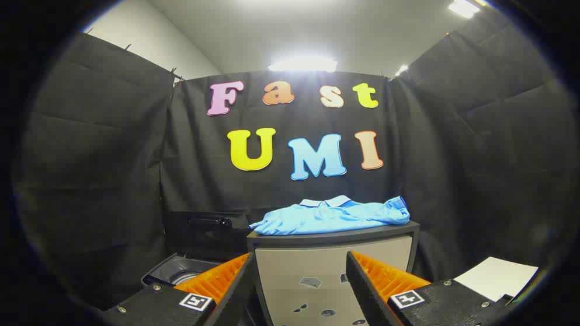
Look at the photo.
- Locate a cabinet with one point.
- [334, 284]
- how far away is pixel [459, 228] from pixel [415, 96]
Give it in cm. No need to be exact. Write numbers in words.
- ninety-nine centimetres
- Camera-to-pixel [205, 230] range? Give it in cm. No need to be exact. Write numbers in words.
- sixty-two centimetres
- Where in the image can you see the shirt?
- [332, 216]
